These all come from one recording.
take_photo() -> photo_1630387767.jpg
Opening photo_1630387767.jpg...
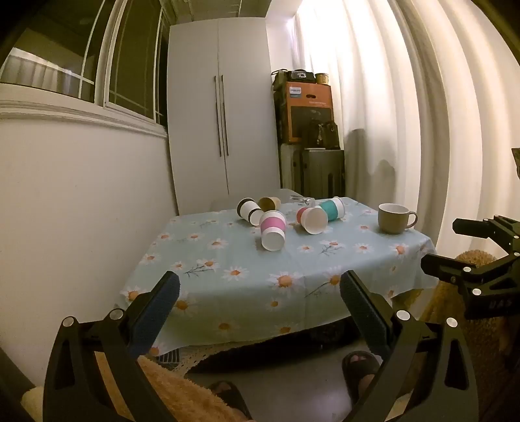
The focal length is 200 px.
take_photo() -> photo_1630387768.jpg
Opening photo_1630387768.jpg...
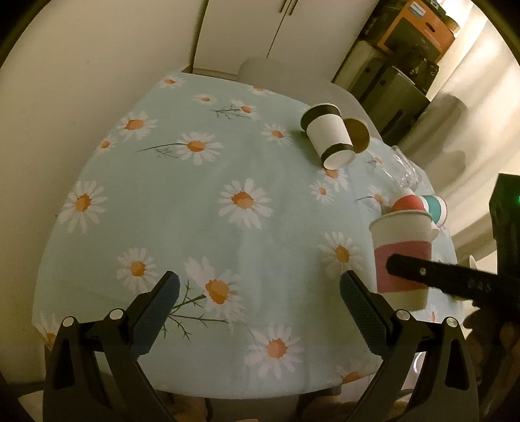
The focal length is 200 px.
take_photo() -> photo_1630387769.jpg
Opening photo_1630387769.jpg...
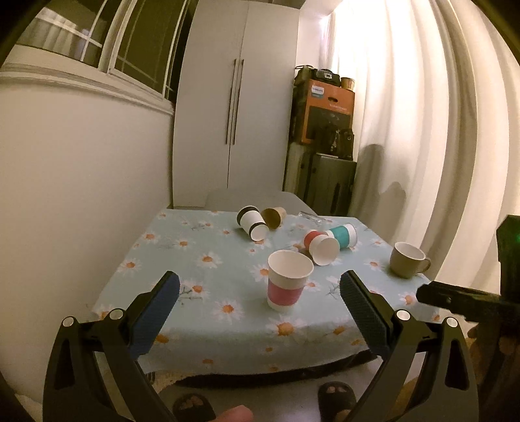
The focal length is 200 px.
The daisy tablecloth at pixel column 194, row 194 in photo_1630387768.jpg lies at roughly 8 in from the camera.
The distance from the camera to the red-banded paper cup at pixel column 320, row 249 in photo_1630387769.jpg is 18 in.
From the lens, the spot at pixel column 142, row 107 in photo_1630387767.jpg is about 44 in away.
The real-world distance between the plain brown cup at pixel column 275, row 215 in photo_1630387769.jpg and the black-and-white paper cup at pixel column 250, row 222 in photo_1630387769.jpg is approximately 4 in.
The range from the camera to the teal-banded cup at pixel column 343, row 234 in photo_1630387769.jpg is 20 in.
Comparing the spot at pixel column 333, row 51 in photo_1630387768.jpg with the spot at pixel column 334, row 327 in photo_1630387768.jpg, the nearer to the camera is the spot at pixel column 334, row 327 in photo_1630387768.jpg.
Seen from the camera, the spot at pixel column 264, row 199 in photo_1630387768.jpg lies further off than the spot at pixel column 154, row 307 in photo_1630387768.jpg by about 6 in.
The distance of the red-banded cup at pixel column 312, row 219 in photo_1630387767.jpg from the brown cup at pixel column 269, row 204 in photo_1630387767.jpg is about 8 in.
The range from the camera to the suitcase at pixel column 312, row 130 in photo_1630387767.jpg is 54 in.
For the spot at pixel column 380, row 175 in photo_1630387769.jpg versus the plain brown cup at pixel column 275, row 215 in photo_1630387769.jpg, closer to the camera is the plain brown cup at pixel column 275, row 215 in photo_1630387769.jpg.
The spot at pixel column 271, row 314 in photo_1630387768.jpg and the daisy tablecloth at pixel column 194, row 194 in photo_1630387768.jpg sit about 6 in from each other.
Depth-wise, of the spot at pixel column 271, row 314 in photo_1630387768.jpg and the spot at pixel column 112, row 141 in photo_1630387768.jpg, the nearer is the spot at pixel column 271, row 314 in photo_1630387768.jpg.
